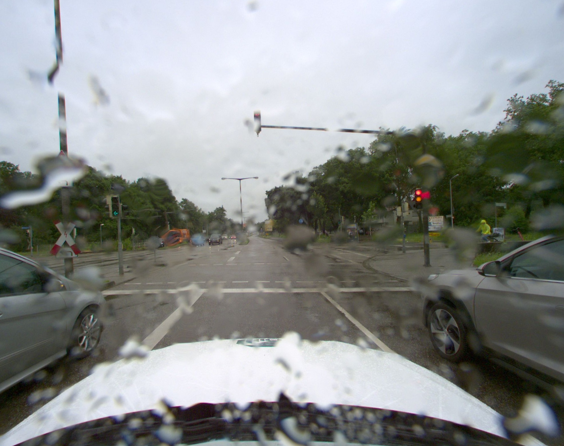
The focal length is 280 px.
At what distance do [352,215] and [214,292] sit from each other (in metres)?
39.8

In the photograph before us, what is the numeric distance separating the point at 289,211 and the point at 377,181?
15.0m

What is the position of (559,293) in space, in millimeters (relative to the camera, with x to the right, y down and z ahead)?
(2067, 526, 2277)

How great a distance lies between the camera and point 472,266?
2924 mm

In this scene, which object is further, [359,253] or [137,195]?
[137,195]

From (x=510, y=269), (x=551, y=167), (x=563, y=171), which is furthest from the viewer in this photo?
(x=551, y=167)

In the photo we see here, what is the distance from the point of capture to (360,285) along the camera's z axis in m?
8.26

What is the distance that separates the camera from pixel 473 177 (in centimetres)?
3873

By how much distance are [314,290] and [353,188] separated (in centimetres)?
3963

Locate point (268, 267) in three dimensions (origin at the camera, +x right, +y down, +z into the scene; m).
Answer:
(-0.63, 1.96, 12.18)

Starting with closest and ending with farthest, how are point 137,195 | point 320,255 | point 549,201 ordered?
point 320,255 → point 549,201 → point 137,195

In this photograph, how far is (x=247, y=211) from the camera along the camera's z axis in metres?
41.6

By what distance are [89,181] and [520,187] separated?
5273cm

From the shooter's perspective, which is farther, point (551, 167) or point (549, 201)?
point (549, 201)

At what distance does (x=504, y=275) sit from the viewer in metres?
2.87

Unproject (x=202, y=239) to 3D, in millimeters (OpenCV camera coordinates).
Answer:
(-13868, 2879, 46700)

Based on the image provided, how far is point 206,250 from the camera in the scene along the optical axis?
1026 inches

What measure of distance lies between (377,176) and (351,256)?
97.9 ft

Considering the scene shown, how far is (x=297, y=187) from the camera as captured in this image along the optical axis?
158 feet

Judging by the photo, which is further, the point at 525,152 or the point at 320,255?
the point at 525,152

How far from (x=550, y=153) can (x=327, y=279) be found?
47.7 m

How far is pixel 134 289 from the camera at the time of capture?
7.52m

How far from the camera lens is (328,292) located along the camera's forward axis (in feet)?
23.4
